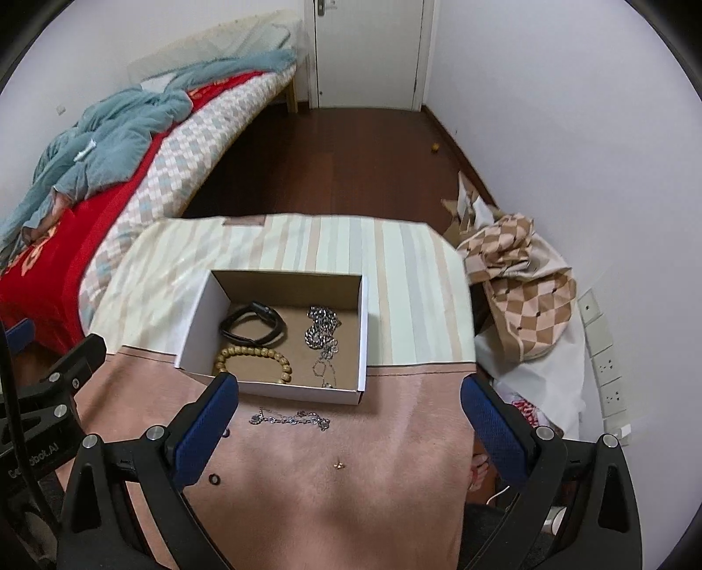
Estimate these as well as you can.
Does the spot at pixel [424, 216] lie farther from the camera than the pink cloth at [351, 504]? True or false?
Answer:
True.
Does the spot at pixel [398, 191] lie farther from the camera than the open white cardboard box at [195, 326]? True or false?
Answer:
True.
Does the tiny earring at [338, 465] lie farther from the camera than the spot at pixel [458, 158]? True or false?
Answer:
False.
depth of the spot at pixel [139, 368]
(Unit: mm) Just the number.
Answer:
274
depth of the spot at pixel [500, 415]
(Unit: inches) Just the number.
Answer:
2.8
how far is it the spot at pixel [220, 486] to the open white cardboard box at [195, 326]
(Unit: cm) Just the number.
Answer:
17.8
